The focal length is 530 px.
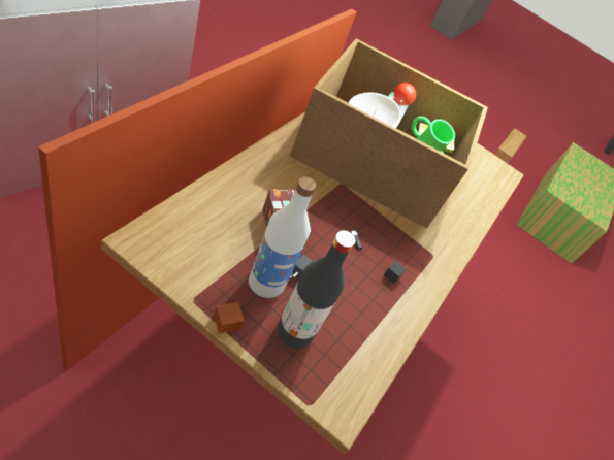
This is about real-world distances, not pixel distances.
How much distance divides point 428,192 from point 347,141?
0.23 metres

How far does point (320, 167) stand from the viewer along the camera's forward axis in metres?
1.34

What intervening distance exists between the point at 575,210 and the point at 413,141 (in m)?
1.64

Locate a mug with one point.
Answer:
(439,130)

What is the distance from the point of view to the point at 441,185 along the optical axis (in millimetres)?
1226

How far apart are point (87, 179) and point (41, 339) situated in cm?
79.9

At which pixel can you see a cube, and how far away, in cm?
(394,271), 116.7 cm

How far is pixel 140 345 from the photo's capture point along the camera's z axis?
1753mm

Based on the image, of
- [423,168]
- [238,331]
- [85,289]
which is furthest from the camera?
[85,289]

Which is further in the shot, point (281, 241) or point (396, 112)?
point (396, 112)

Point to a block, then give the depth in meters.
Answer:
[228,317], 0.985 meters

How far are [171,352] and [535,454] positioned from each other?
4.395 feet

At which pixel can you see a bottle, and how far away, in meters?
(282, 243), 0.940 meters

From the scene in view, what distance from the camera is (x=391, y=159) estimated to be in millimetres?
1235

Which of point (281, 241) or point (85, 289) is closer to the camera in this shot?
point (281, 241)

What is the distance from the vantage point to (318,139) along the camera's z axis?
4.214ft

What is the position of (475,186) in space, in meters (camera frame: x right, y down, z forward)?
(0.493, -0.129, 1.501)

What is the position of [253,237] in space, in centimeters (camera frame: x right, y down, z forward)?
(-11.5, 1.6, 115.9)

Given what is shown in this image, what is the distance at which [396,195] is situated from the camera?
1.30m

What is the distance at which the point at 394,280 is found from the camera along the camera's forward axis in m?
1.18

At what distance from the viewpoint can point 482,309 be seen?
2245mm
